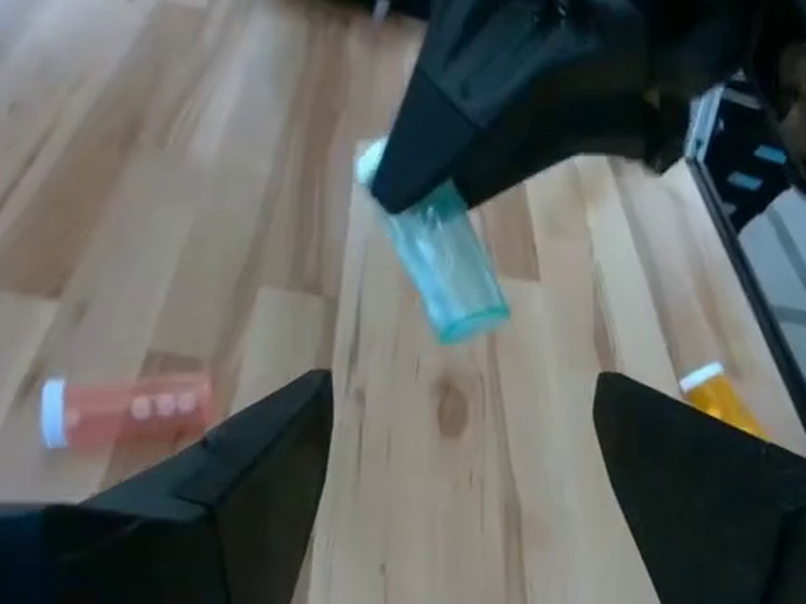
From the viewpoint of this photo, the orange bottle located at [158, 408] is twenty-four centimetres away.
